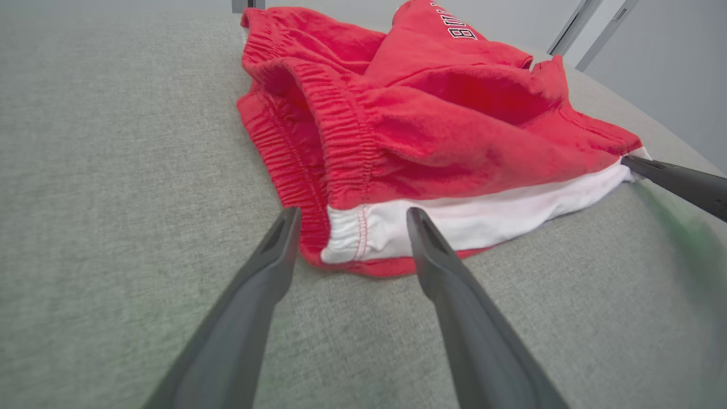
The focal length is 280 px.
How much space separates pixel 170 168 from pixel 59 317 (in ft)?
0.227

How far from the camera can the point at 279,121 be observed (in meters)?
0.146

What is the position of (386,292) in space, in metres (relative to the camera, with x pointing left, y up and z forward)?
(-0.011, -0.042, 0.123)

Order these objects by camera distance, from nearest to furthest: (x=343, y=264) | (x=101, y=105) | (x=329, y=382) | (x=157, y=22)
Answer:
(x=329, y=382)
(x=343, y=264)
(x=101, y=105)
(x=157, y=22)

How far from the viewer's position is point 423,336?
0.117 metres

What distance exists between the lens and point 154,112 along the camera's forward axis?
149mm

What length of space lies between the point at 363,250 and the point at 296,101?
85 mm

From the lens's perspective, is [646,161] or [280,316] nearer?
[280,316]

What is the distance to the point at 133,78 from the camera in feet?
0.541

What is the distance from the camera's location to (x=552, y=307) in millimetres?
143

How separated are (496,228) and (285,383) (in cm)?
12.7

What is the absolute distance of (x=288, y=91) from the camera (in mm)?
144

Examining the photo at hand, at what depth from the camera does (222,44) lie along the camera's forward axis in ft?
0.712

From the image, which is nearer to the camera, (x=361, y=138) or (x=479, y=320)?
(x=479, y=320)

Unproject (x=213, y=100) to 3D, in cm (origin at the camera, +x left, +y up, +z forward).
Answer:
(9.0, 5.9, 16.7)

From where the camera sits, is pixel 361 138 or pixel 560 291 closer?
pixel 361 138

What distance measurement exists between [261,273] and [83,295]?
0.235ft

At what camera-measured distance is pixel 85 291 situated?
0.092 meters

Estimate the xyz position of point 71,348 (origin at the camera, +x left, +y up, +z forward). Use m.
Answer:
(0.092, -0.048, 0.082)

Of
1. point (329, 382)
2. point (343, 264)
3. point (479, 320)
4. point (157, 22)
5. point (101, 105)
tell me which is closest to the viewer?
point (479, 320)

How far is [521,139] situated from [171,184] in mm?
178

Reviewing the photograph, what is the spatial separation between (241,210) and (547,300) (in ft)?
0.528

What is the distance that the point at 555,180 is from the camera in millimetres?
178
